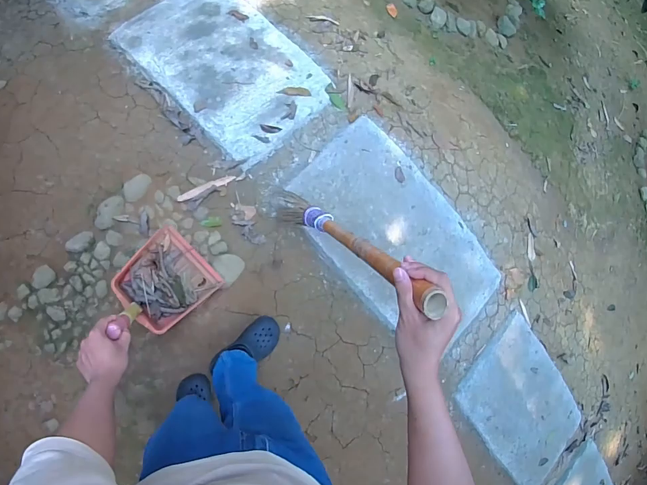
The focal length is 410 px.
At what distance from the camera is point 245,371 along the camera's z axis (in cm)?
114.6

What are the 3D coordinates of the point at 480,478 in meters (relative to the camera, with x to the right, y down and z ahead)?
(0.758, 1.000, 1.529)

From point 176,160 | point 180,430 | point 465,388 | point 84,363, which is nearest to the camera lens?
point 84,363

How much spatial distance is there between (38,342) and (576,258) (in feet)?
8.124

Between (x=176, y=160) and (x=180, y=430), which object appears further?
(x=176, y=160)

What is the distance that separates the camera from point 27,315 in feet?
3.678

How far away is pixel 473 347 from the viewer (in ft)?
5.218

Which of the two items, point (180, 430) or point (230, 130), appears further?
point (230, 130)

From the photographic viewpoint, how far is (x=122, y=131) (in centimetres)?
133.2

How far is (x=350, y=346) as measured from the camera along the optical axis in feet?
4.757

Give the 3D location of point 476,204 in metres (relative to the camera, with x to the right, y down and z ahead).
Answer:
(0.688, -0.171, 1.745)

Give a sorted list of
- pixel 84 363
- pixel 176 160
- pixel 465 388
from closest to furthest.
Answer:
pixel 84 363, pixel 176 160, pixel 465 388

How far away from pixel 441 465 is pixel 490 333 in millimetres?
1386

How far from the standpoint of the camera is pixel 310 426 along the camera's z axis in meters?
1.357

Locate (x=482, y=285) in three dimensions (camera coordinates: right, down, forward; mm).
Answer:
(678, 168, 1649)

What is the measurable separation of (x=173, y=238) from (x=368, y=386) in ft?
2.859

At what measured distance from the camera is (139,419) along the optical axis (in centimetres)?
122.0

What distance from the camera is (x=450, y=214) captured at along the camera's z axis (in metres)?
1.640

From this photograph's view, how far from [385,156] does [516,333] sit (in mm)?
956

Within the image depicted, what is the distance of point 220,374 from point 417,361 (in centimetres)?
81.8

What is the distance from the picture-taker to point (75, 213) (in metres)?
1.235

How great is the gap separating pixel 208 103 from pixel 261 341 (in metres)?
0.871
